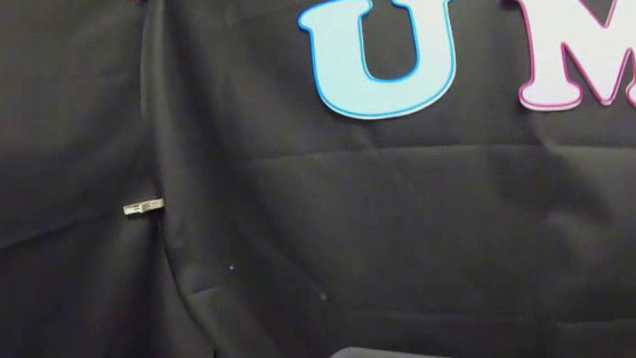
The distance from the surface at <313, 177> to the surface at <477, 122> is 11.9 in.
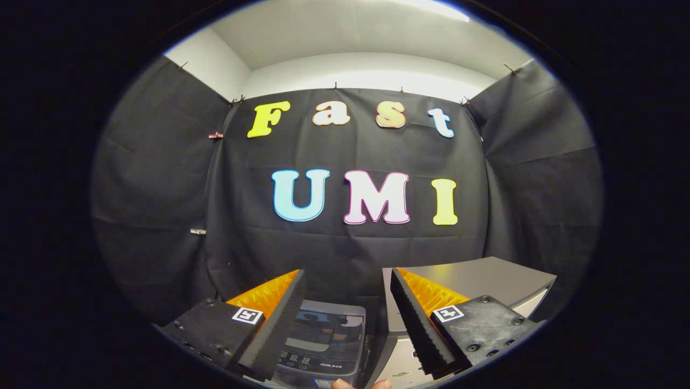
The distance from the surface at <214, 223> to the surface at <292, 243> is 19.8 in.
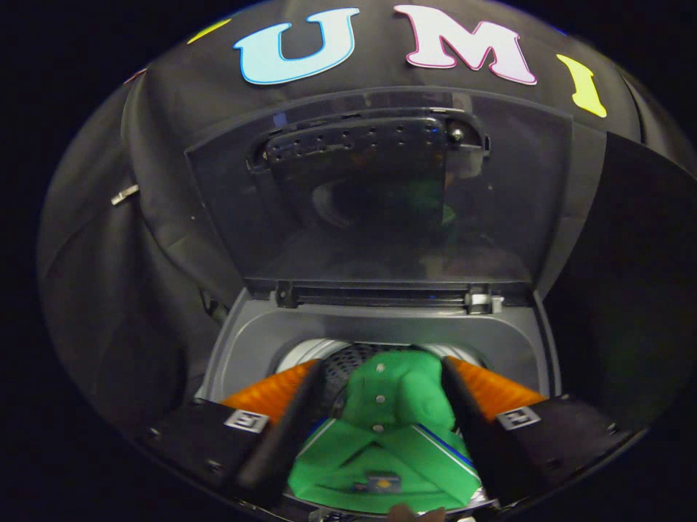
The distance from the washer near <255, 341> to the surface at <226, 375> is 2.6 in.
